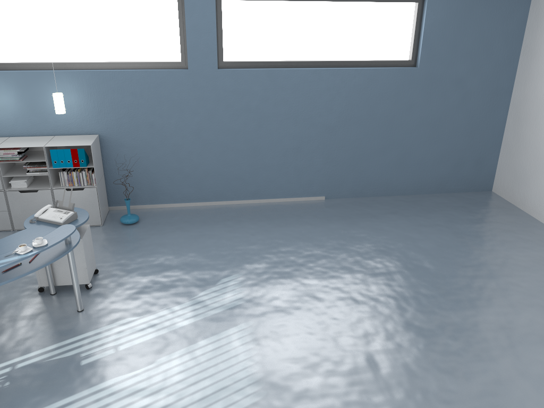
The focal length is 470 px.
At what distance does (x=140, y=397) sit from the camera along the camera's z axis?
3.67m

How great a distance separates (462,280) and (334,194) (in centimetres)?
265

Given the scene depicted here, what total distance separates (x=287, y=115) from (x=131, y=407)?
450 centimetres

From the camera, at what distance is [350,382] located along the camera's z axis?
384cm

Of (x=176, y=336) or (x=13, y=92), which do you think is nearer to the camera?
(x=176, y=336)

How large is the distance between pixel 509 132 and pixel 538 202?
124cm

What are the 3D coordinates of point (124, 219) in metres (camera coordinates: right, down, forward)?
(-2.04, 0.22, 6.48)

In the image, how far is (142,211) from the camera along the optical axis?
695 centimetres

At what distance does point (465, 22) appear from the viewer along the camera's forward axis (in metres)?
6.69

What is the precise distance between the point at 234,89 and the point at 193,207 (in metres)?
1.85

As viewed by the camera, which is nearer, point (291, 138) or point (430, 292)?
point (430, 292)

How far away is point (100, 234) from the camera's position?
246 inches

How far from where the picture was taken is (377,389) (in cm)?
377

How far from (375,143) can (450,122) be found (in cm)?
121

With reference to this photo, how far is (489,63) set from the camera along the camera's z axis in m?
6.98

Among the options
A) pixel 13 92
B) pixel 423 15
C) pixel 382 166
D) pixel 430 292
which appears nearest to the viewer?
pixel 430 292

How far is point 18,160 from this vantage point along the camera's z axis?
235 inches

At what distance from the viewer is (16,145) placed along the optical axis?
5975 mm

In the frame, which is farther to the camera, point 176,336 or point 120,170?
point 120,170

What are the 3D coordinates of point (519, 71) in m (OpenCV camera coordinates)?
(3.70, -1.98, 7.04)

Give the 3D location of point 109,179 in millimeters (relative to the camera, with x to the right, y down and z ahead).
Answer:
(-2342, -356, 6798)

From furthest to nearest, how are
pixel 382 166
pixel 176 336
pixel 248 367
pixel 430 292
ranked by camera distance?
pixel 382 166
pixel 430 292
pixel 176 336
pixel 248 367

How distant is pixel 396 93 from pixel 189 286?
13.6ft
